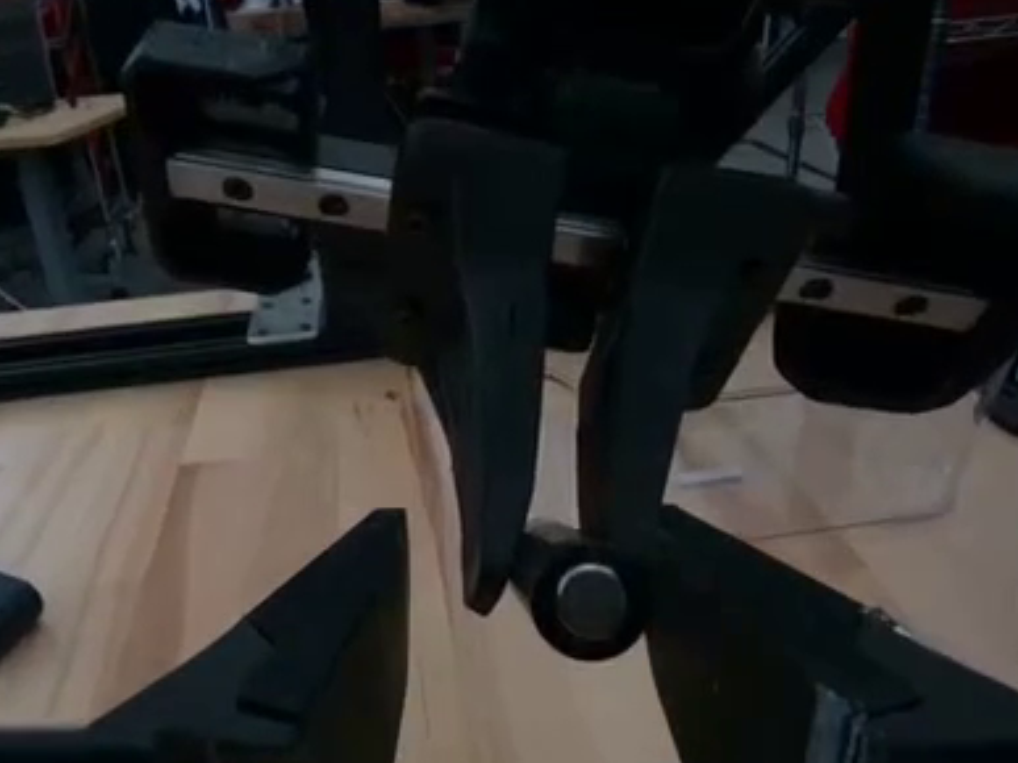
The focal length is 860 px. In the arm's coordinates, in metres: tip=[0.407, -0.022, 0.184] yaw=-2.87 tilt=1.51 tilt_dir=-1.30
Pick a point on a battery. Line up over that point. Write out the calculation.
Battery: at (587, 601)
Going straight down, the gripper lands at: (511, 561)
Offset right in the image ≈ 0.008 m
Offset up in the image ≈ -0.008 m
Image right, in the arm's axes = (cos(yaw), sin(yaw)) = (cos(-2.87), sin(-2.87)) = (-0.963, -0.268)
Image up, in the arm's axes = (-sin(yaw), cos(yaw)) = (0.268, -0.963)
Move = offset right × image right + offset up × image up = 0.008 × (-0.963, -0.268) + (-0.008) × (0.268, -0.963) = (-0.010, 0.006) m
New position = tip + move = (0.407, -0.022) + (-0.010, 0.006) = (0.397, -0.016) m
Distance to move = √((-0.010)² + 0.006²) = 0.012 m
Lined up before the move (within 0.02 m)? 0.012 < 0.02, so yes
